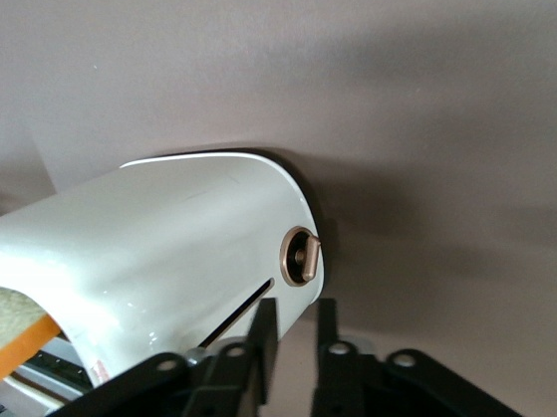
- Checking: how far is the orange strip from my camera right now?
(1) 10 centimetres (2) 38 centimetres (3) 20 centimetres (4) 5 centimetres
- (3) 20 centimetres
